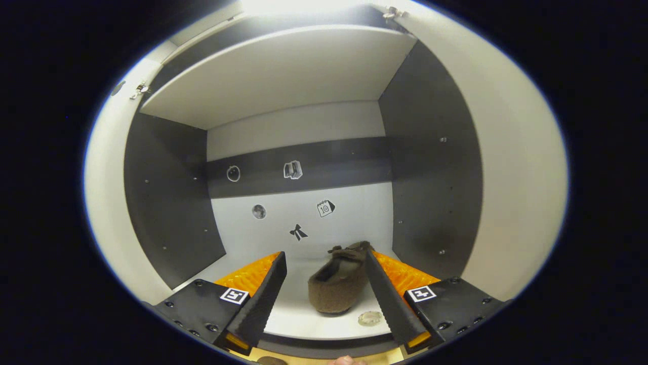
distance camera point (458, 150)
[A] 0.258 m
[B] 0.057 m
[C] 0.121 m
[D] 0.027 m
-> C
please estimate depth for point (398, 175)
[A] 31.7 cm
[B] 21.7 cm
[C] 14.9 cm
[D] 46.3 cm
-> A
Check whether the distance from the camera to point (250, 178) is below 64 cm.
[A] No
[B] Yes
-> B
